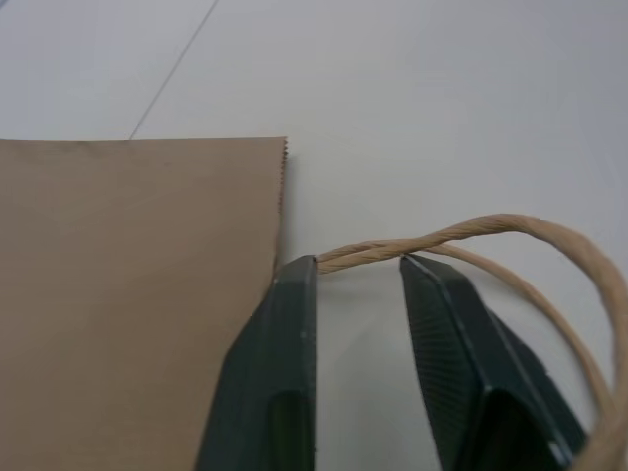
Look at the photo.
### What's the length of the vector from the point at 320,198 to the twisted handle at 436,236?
1.9 inches

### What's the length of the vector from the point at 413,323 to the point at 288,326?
1.3 inches

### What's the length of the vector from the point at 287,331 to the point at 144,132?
6.5 inches

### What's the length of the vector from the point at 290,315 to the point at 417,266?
1.3 inches

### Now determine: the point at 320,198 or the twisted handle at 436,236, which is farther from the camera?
the point at 320,198

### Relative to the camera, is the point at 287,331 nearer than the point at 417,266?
yes

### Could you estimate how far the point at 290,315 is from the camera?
2.7 inches

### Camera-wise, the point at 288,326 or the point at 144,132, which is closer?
the point at 288,326

